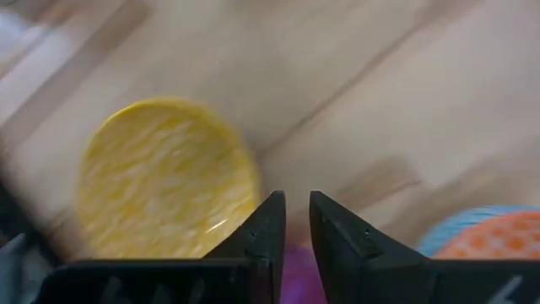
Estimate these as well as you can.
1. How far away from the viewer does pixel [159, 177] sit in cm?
19.2 centimeters
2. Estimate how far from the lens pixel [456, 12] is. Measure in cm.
19.2 centimeters
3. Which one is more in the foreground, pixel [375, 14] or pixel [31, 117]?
pixel [375, 14]
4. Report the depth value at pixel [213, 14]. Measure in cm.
21.7 centimeters
